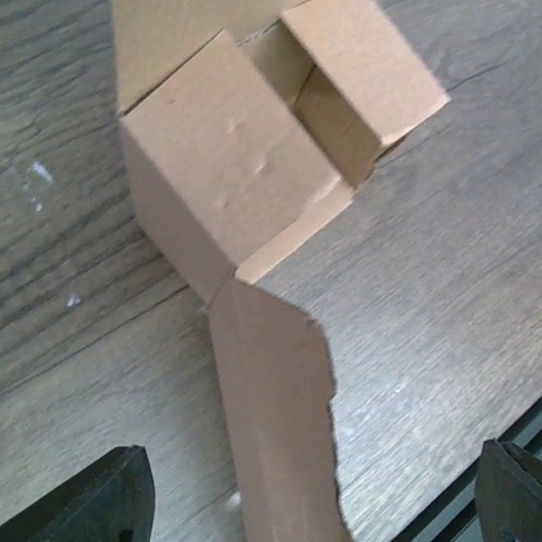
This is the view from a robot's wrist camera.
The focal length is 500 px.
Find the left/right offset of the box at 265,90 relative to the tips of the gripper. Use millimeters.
left 14 millimeters
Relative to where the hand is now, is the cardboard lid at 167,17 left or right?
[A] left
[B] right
[A] left
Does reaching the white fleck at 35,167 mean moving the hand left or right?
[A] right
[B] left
[B] left
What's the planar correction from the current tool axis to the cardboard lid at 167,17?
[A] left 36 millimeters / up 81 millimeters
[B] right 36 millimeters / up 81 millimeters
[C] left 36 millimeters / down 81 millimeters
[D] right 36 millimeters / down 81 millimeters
[A] left 36 millimeters / up 81 millimeters
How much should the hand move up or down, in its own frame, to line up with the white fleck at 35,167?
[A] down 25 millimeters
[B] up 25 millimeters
[B] up 25 millimeters
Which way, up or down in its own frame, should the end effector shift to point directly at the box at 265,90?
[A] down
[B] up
[B] up
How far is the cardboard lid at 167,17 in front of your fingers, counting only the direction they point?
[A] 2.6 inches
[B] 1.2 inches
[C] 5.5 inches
[A] 2.6 inches
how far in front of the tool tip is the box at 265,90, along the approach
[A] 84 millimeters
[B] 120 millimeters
[A] 84 millimeters
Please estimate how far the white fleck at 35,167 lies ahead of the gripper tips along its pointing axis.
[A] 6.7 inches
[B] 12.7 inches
[A] 6.7 inches
